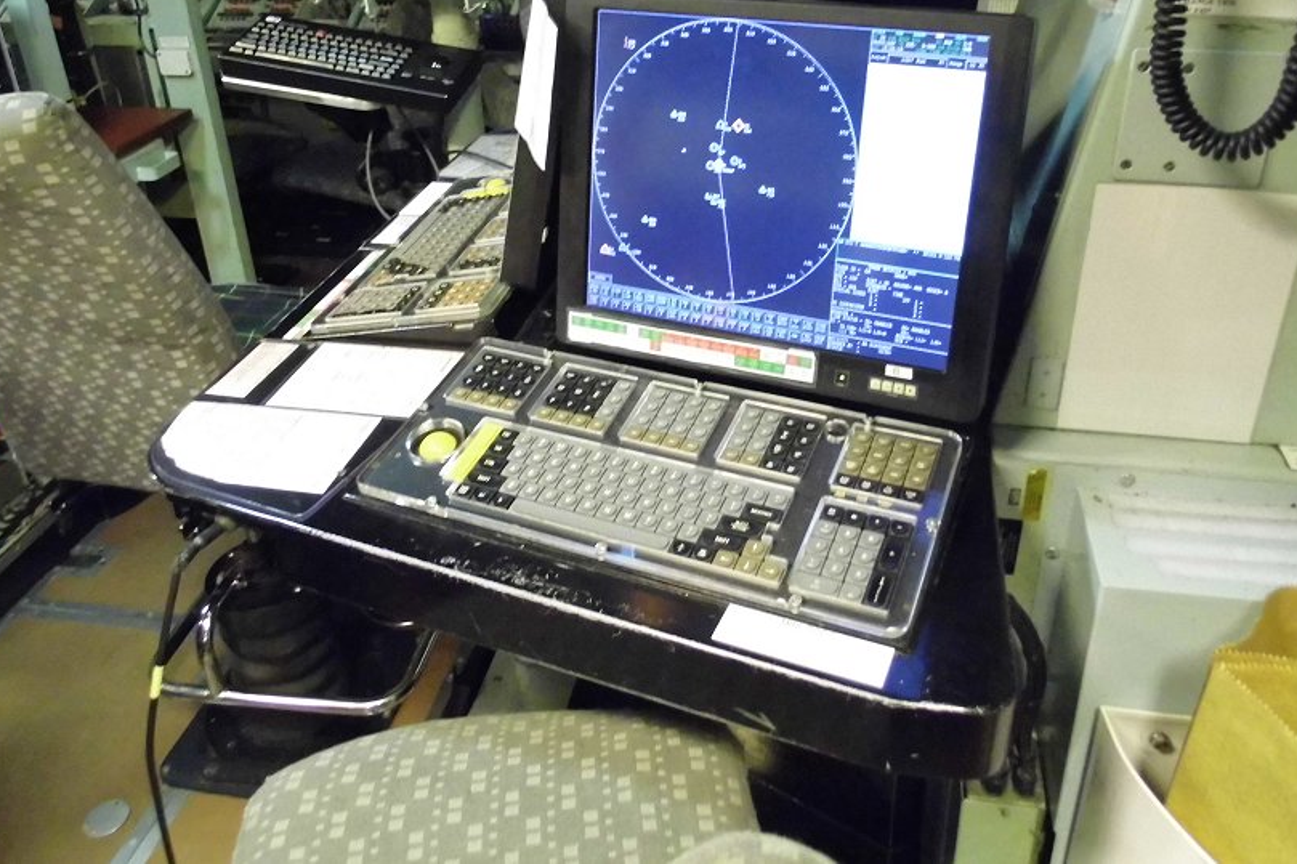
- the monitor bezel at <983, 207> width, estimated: 44 cm
